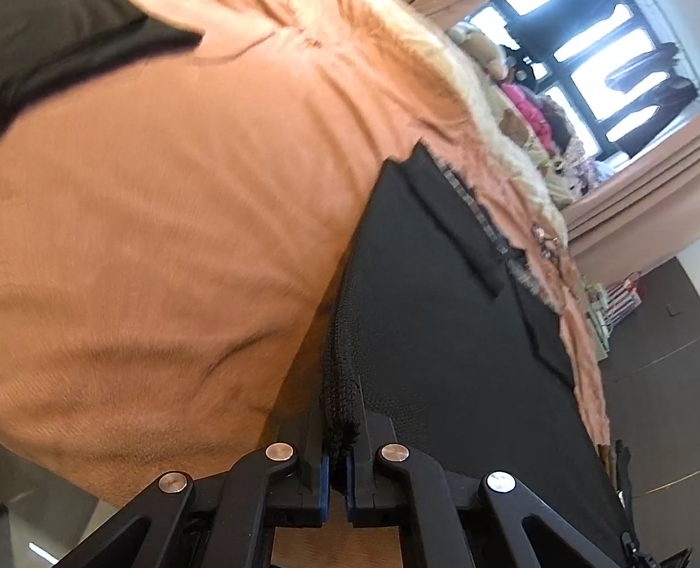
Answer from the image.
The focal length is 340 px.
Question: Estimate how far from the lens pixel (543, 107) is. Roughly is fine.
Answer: 153 cm

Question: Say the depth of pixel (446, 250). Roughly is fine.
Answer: 39 cm

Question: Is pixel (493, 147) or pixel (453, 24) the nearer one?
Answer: pixel (493, 147)

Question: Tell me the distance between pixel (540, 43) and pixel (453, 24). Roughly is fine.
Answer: 69 cm

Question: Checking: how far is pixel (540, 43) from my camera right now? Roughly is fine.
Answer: 137 cm

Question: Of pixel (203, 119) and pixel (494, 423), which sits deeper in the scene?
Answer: pixel (494, 423)

